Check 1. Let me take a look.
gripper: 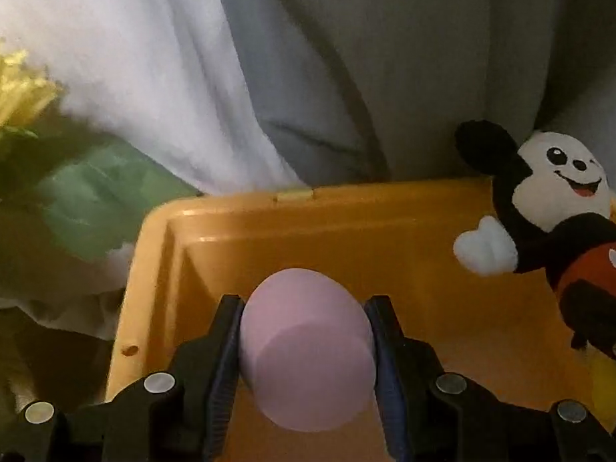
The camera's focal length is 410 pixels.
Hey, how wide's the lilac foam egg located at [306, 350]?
0.032 meters.
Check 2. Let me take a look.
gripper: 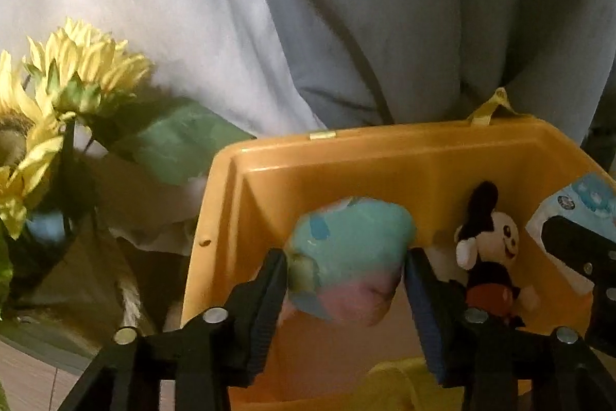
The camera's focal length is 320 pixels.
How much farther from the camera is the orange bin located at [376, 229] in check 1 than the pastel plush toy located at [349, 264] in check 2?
0.118 meters.
